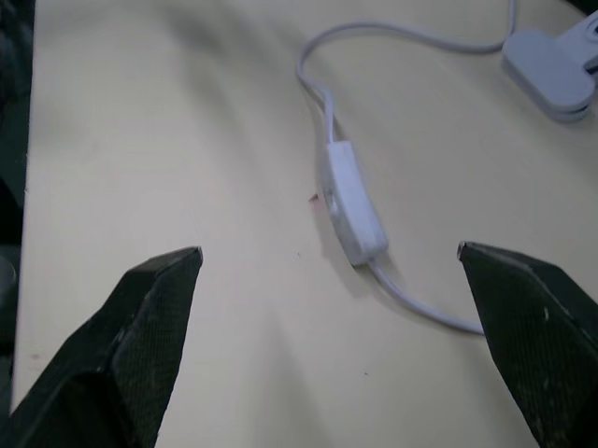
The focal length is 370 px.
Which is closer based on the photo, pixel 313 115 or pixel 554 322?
pixel 554 322

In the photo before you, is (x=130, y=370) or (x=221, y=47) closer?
(x=130, y=370)

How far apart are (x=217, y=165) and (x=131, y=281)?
0.558 ft

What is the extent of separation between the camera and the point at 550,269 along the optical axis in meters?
0.074

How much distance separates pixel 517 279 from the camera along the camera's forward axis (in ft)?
0.249

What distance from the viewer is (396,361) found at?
171mm

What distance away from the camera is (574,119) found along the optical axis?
0.817ft

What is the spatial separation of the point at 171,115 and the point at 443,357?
9.01 inches

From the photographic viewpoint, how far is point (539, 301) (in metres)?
0.069

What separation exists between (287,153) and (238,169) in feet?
0.108

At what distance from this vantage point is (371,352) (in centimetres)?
17.4

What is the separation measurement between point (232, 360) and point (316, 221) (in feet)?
0.287

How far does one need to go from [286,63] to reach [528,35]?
187mm

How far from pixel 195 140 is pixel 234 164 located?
0.118 ft

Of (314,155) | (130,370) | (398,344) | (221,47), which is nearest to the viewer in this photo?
(130,370)

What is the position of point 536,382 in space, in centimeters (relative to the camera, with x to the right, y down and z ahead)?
(4.7, 3.1, 7.0)

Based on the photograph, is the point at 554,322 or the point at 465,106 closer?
the point at 554,322

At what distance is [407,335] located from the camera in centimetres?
17.7

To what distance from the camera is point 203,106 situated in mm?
265

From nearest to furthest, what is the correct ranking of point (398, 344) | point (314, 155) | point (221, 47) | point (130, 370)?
1. point (130, 370)
2. point (398, 344)
3. point (314, 155)
4. point (221, 47)

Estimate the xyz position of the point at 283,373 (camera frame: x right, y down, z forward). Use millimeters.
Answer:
(-5, 69, 170)

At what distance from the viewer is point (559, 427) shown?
6.4cm

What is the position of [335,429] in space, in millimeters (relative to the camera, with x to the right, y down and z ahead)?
(18, 89, 157)
